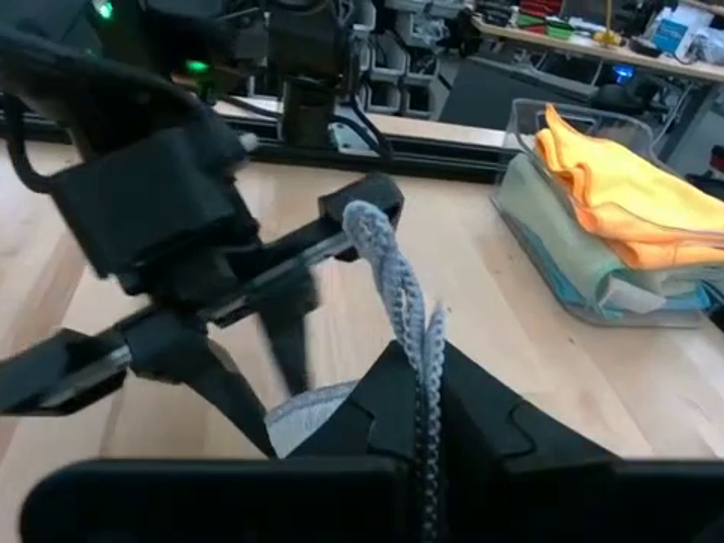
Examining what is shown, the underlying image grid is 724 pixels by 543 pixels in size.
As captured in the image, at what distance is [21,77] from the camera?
0.150 m

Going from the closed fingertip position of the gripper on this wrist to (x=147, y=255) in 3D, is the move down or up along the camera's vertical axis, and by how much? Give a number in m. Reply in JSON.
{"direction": "up", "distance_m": 0.024}

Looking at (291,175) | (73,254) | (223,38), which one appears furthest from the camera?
(291,175)

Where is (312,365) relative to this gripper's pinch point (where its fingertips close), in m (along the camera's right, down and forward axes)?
(-0.044, 0.042, 0.207)

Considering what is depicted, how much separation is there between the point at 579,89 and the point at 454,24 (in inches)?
25.00

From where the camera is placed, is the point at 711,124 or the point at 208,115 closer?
the point at 208,115

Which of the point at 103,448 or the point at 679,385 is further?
the point at 679,385

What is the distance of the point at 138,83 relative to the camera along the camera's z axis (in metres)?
0.155

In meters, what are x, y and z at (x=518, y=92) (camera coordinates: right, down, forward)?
(0.600, -0.687, 1.861)

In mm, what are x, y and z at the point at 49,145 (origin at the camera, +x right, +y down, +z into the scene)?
(-298, -120, 465)

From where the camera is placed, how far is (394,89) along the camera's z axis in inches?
84.99

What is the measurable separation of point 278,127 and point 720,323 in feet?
1.555

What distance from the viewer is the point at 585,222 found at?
0.397 m

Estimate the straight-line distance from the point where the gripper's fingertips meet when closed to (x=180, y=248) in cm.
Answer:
10.0

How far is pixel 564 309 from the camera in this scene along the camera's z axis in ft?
1.358

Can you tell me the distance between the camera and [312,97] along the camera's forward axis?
19.77 inches

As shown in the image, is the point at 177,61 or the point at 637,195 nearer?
the point at 177,61

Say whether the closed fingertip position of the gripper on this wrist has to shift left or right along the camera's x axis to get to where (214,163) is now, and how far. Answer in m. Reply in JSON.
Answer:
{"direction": "left", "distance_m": 0.060}

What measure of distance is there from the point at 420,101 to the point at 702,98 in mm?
1708

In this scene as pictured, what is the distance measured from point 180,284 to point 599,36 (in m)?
2.511

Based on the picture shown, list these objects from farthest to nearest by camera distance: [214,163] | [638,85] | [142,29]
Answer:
[638,85], [142,29], [214,163]

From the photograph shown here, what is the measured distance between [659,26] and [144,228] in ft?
9.751

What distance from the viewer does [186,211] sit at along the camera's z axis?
0.159 metres

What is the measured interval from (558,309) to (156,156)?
0.355m

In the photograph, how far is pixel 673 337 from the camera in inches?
16.22

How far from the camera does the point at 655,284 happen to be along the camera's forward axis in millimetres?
385

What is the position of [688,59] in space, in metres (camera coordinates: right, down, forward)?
(1.594, -1.035, 2.341)
